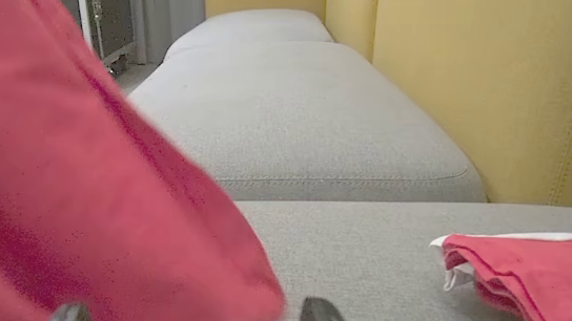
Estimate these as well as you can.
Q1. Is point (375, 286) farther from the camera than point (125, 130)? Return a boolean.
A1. true

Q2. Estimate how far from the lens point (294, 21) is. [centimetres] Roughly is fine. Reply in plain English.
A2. Its depth is about 223 cm.

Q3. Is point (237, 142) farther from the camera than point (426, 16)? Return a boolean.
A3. false

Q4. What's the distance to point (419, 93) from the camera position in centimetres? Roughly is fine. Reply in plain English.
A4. 108 cm from the camera.

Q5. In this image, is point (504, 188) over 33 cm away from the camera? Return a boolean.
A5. true

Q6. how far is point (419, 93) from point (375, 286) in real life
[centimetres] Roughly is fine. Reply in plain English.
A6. It comes to 81 cm.

